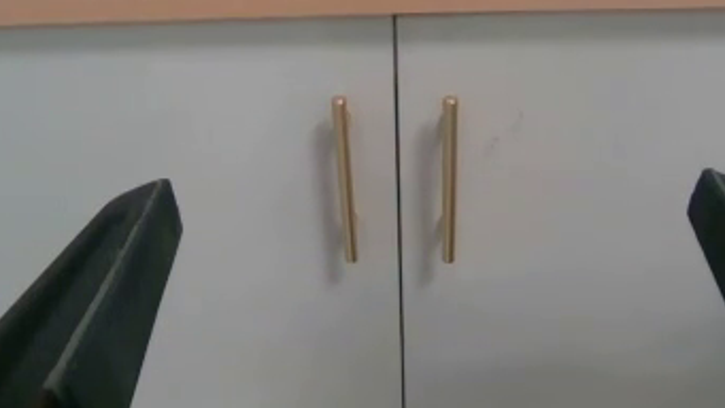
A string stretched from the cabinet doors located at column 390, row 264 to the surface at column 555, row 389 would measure 23 cm.
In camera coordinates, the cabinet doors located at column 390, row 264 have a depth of 61 cm.
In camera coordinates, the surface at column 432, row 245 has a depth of 60 cm.
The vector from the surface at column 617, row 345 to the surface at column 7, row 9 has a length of 59 cm.
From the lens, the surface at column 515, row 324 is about 65 cm away.
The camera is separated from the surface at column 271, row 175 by 57 cm.
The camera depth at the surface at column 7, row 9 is 50 cm.
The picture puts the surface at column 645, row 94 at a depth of 51 cm.
